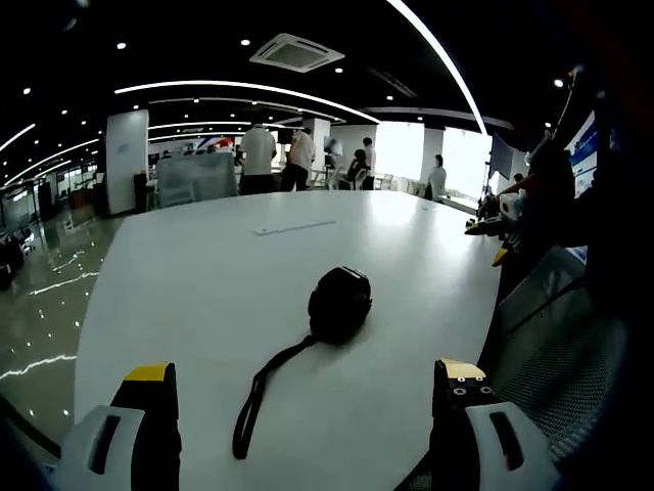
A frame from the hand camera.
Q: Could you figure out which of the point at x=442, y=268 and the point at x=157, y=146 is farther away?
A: point at x=157, y=146
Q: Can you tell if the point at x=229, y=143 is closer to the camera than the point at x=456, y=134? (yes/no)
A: No
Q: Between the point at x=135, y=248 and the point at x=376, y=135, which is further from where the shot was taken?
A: point at x=376, y=135
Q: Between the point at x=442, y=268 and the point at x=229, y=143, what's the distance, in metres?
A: 7.0
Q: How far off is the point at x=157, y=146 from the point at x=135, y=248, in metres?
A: 6.9
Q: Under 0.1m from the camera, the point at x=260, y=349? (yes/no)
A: No
